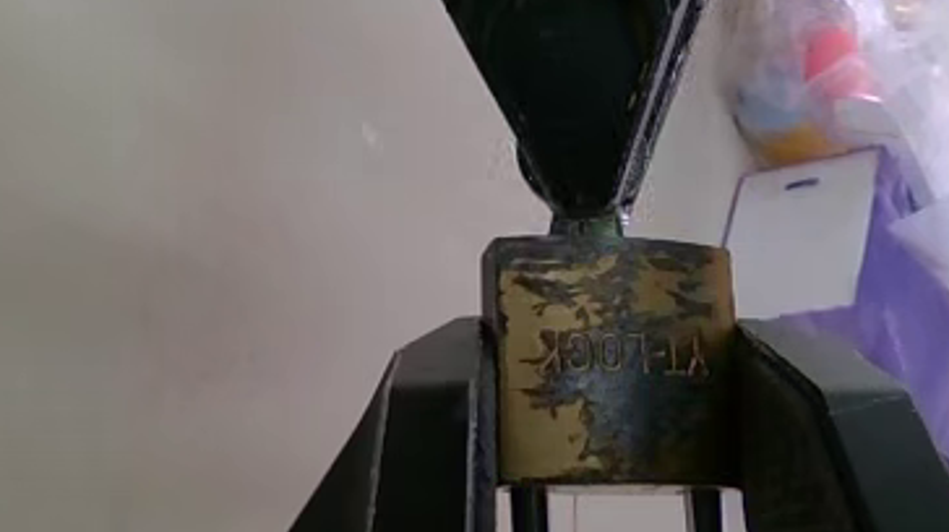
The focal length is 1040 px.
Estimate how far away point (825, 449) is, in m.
0.07
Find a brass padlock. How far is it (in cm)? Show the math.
Position in the image: (619, 363)
Opposite edges: (610, 238), (610, 483)
Apparent size = 483 - 238 = 245 px
Real size: about 2.3 cm
Depth = focal length * real size / apparent size = 1040 * 2.3 / 245 = 9.8 cm
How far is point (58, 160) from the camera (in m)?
0.17
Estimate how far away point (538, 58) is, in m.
0.10
